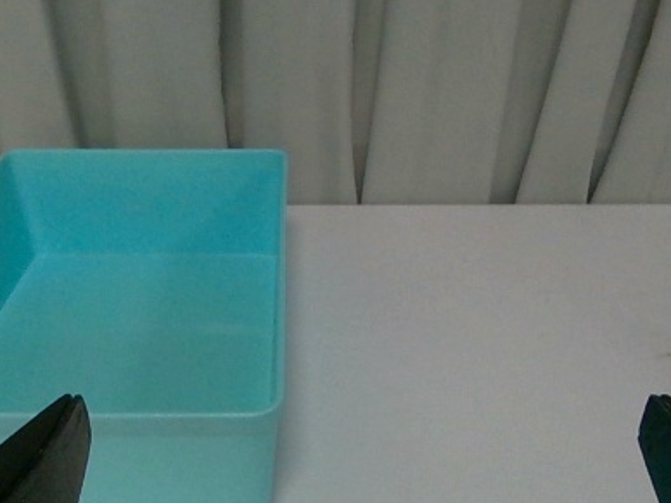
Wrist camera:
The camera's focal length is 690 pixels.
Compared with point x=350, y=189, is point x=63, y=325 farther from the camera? No.
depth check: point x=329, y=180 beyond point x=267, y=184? Yes.
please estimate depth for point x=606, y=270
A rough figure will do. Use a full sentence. In this image, the depth of point x=606, y=270 is roughly 641 millimetres.
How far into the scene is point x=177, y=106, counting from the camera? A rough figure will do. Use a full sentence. In camera coordinates, point x=177, y=106 has a depth of 619 millimetres.
